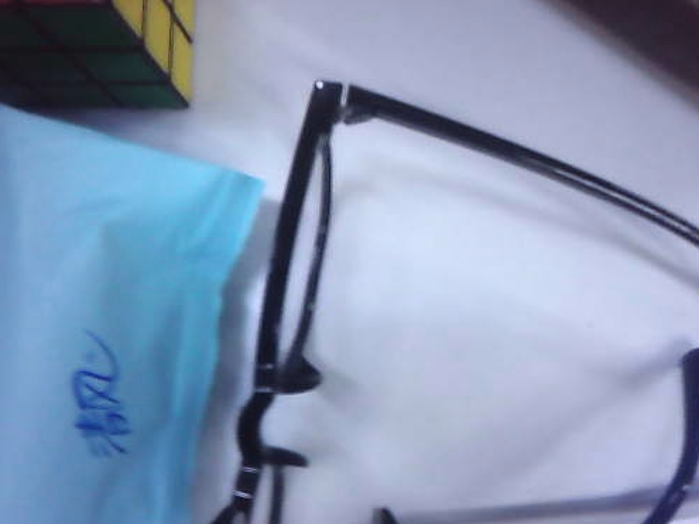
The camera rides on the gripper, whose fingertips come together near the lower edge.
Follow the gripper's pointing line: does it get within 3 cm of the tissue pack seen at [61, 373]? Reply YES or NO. NO
